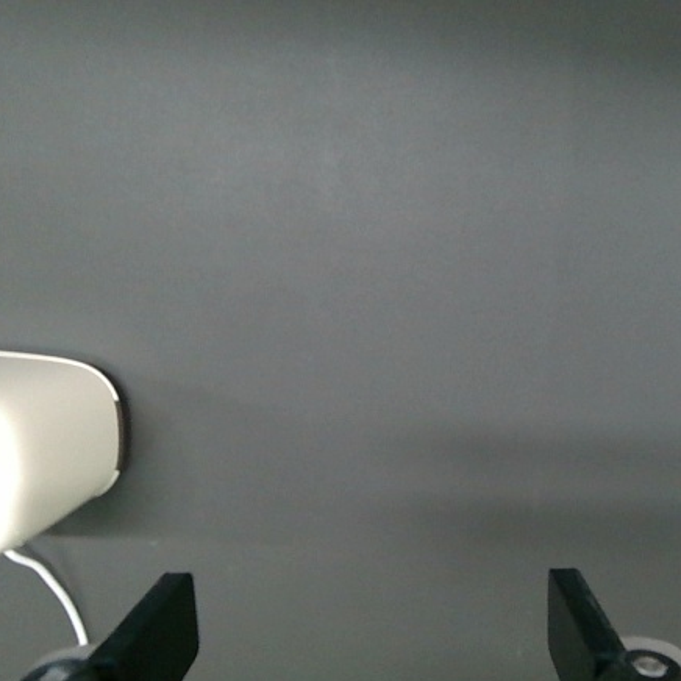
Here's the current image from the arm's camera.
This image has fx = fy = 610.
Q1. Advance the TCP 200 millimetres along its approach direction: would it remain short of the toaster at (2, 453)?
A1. yes

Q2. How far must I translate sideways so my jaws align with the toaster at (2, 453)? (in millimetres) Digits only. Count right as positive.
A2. -285

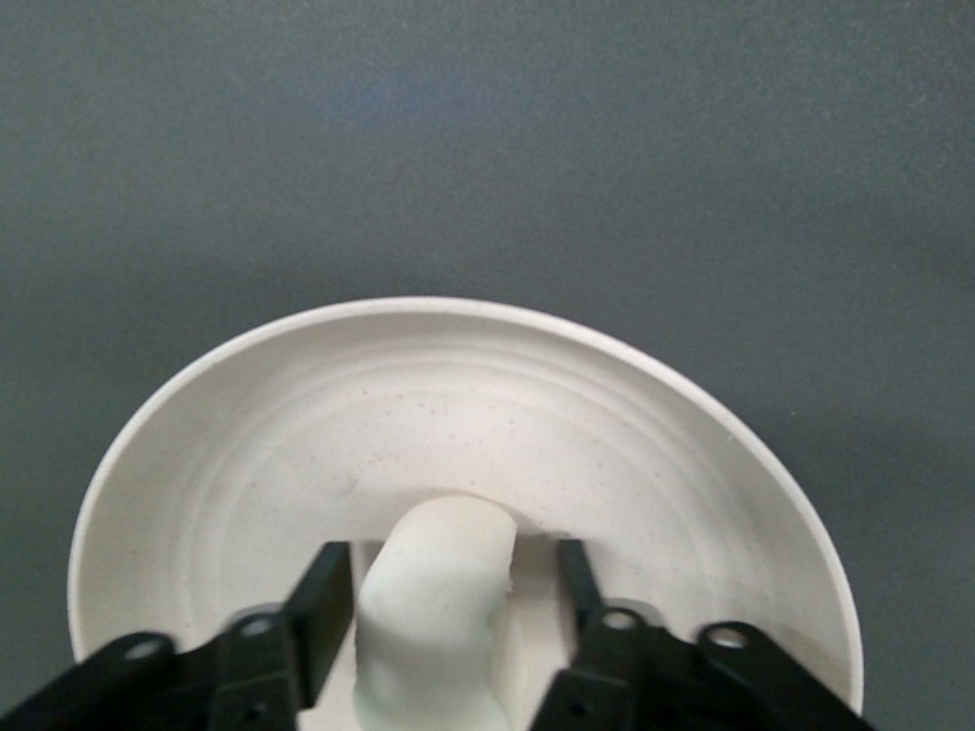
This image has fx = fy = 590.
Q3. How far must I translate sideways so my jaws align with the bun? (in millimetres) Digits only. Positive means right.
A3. -2

